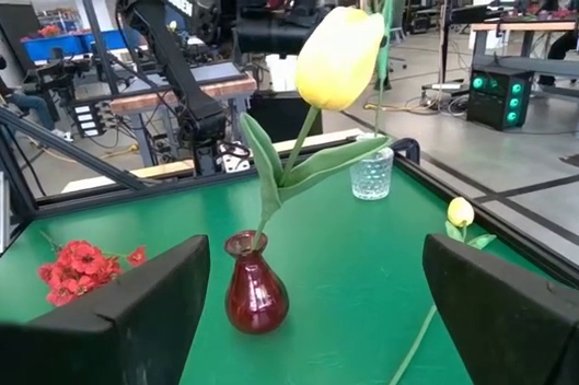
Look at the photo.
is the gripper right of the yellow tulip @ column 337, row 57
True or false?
false
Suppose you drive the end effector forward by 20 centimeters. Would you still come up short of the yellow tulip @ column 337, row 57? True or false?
false
